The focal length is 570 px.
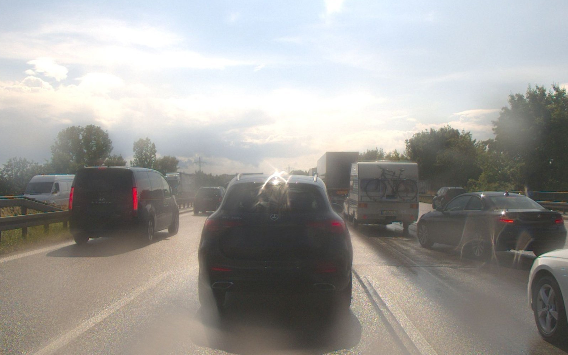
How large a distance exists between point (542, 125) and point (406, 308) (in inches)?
1555

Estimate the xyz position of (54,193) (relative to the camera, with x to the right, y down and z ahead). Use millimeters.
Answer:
(-15089, 992, 37548)

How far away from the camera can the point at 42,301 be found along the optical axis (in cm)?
750

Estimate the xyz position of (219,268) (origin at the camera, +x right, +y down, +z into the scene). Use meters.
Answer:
(-0.70, 0.95, 6.26)

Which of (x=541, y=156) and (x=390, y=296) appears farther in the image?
(x=541, y=156)

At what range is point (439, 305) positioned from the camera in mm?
7458

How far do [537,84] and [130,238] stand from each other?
4073cm

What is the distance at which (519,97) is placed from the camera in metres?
45.9

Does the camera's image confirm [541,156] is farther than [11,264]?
Yes

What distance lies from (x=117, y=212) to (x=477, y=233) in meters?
8.39

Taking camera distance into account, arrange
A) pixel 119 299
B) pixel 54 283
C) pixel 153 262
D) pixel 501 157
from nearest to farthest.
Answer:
pixel 119 299, pixel 54 283, pixel 153 262, pixel 501 157

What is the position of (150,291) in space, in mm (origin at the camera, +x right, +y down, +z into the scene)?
(-1933, 1581, 8286)

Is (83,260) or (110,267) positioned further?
(83,260)

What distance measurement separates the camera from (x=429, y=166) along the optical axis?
71611 millimetres

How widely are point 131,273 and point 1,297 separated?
2.52 meters

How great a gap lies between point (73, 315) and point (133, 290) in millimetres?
1677

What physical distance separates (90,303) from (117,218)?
6.71 meters

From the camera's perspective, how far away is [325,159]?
142ft

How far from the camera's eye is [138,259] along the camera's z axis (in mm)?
12008

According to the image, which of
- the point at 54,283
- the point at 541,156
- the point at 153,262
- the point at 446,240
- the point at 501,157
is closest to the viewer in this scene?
the point at 54,283

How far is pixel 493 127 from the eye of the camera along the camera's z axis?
5642cm

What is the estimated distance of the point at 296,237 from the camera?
6301mm

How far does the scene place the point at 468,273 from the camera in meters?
10.3
